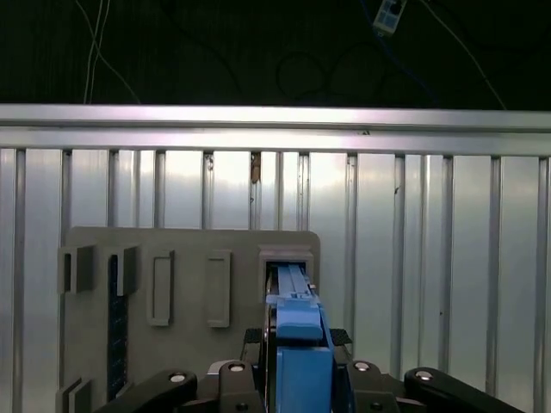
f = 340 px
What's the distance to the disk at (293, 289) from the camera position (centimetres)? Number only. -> 17.1
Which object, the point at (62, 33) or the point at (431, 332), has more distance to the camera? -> point at (62, 33)
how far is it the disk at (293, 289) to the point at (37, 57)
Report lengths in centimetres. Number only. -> 134.4
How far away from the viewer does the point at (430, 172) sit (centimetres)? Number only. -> 28.4
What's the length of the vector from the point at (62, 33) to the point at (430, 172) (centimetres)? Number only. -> 129.6
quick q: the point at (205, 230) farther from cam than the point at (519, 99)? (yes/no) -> No.
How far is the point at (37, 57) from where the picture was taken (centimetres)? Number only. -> 111.4
